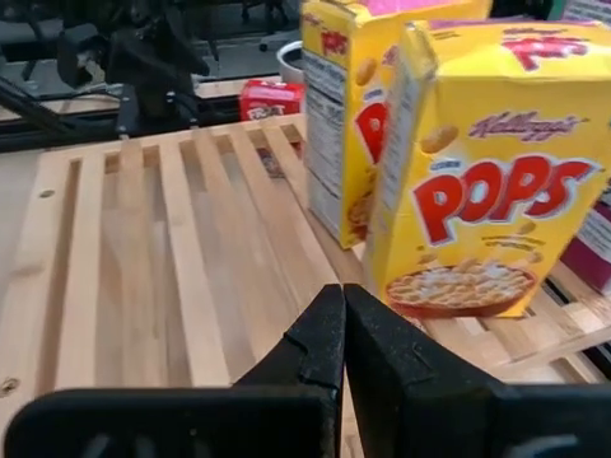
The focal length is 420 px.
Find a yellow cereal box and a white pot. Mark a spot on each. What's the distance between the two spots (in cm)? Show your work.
Yellow cereal box: at (526, 97), depth: about 12.0 cm
White pot: at (289, 71), depth: about 51.9 cm
Offset across the image: about 18.2 cm
Depth offset = 51.9 - 12.0 = 39.9 cm
Total distance = sqrt(offset across the image^2 + depth offset^2) = sqrt(18.2^2 + 39.9^2) = 43.9 cm
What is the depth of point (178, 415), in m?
0.035
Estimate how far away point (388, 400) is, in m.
0.066
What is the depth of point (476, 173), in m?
0.142
